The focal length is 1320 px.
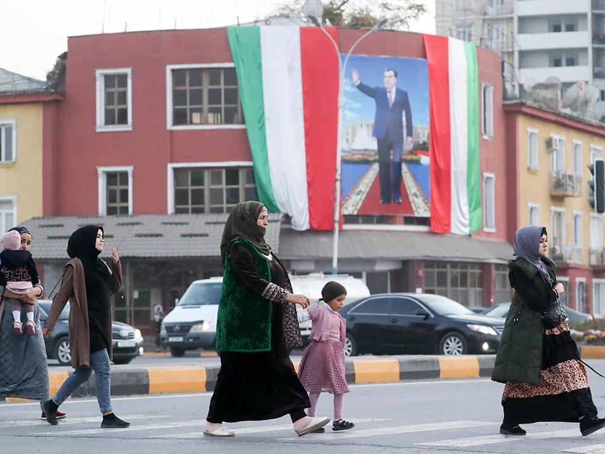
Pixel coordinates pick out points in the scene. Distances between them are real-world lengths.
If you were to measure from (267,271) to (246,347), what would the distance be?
0.61 meters

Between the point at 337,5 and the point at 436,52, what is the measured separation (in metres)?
9.12

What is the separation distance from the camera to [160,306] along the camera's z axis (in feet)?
143

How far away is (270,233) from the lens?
139ft

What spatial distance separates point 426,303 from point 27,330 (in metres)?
14.4

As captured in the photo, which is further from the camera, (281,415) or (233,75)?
(233,75)

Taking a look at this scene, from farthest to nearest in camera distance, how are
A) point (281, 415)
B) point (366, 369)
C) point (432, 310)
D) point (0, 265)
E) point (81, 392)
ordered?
point (432, 310) > point (366, 369) > point (81, 392) > point (0, 265) > point (281, 415)

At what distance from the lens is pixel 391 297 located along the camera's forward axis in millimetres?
26552

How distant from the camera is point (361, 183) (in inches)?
1755

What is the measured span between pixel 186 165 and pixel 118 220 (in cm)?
290

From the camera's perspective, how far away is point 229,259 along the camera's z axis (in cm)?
1028

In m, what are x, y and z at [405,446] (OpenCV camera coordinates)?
(0.75, 1.60, 9.68)

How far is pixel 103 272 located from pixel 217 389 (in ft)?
6.61

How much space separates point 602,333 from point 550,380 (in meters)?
19.8

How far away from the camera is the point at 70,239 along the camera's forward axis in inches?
462

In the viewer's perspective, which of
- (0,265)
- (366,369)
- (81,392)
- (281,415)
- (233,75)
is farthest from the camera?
(233,75)

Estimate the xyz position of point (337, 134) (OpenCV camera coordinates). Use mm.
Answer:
(1149, -3065, 44049)

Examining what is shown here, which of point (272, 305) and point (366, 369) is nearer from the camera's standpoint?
point (272, 305)

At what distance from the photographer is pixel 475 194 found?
157 feet

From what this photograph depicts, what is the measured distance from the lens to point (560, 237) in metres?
55.5

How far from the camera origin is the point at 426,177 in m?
45.4

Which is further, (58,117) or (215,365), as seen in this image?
(58,117)

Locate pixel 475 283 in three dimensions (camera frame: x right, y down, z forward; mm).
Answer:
(6374, 2067, 48774)
